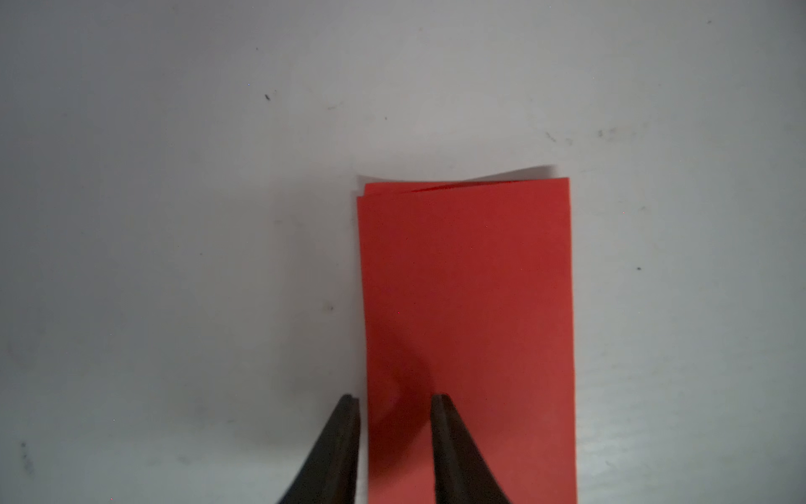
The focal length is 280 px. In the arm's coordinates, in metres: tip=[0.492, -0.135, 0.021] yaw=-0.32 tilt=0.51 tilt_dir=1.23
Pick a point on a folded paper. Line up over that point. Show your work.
Folded paper: pixel (467, 326)
Where the gripper would land: (398, 402)
Gap right in the picture ≈ 0.024 m
Gap up in the picture ≈ 0.025 m
Picture right, in the arm's axes = (cos(yaw), sin(yaw)) = (cos(-0.32), sin(-0.32)) = (0.949, -0.315)
Picture up, in the arm's axes = (-sin(yaw), cos(yaw)) = (0.315, 0.949)
Move = gap right × picture right + gap up × picture up = 0.024 × (0.949, -0.315) + 0.025 × (0.315, 0.949) = (0.031, 0.016) m
New position = tip + move = (0.492, -0.135) + (0.031, 0.016) = (0.523, -0.119) m
Distance to move = √(0.031² + 0.016²) = 0.035 m
Lined up before moving (within 0.02 m)? 0.035 ≥ 0.02, so no
